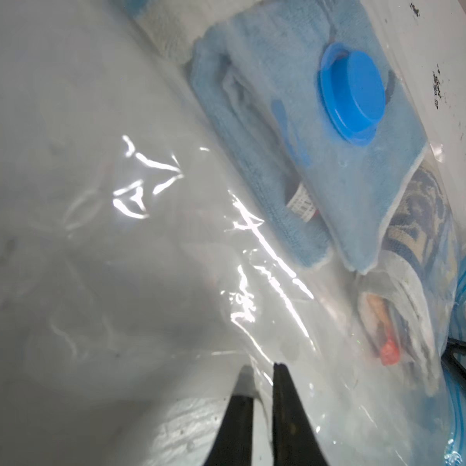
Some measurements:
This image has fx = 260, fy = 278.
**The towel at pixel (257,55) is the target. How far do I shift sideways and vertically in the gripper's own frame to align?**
Left: 2 millimetres; up: 99 millimetres

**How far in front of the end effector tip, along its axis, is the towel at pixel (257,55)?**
Approximately 73 millimetres

